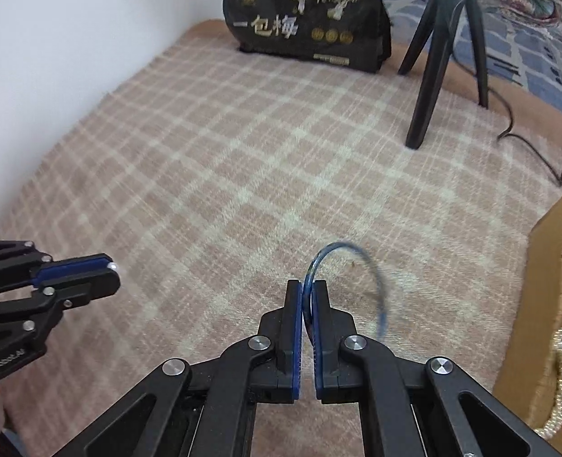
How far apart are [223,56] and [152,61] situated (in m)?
0.18

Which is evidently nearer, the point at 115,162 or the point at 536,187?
the point at 536,187

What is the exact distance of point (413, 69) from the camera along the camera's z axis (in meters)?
0.28

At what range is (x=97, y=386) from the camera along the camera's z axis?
163 millimetres

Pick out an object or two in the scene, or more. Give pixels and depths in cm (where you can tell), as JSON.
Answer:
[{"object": "black snack bag", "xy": [306, 11], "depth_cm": 26.1}, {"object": "black tripod", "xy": [442, 48], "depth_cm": 16.5}, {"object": "open cardboard box", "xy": [545, 242]}, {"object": "plaid blanket", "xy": [204, 168], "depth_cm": 24.6}, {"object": "thin blue bangle", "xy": [342, 272]}]

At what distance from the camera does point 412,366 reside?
6.8 centimetres

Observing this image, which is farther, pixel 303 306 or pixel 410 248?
pixel 410 248

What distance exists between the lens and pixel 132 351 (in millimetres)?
175

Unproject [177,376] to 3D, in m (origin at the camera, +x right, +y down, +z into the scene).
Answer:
(-0.029, 0.041, 0.065)

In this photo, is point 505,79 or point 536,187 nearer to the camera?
point 536,187

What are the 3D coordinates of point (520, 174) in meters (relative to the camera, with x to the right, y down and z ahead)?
(0.221, -0.048, 0.183)

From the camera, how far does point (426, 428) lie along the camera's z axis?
54 mm

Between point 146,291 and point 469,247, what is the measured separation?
0.803 feet

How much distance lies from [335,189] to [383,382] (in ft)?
0.55

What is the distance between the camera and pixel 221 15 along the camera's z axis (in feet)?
1.57

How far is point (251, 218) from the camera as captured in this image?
0.21 metres

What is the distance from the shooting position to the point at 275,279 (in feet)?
0.60
